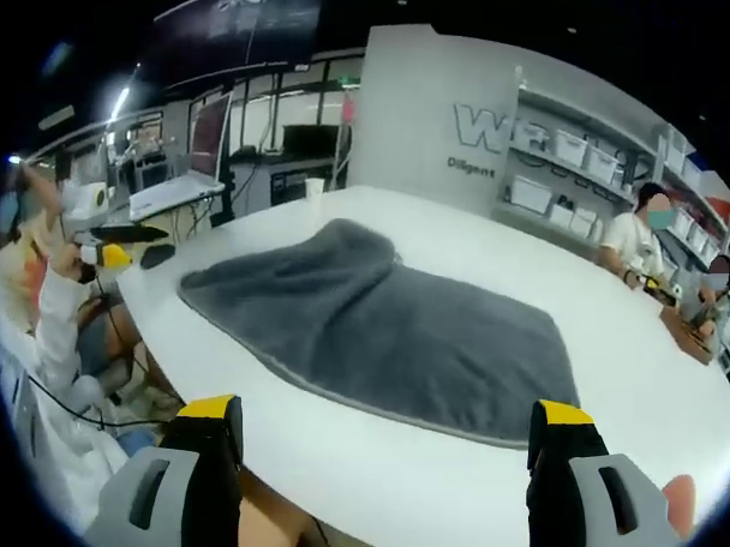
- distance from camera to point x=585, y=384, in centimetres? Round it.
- 27 centimetres
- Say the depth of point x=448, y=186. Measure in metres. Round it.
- 2.60 metres
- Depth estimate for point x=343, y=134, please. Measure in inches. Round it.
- 101 inches
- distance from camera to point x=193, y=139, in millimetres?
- 625 millimetres
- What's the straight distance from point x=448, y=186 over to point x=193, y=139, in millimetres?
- 2535 millimetres
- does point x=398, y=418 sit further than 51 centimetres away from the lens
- no
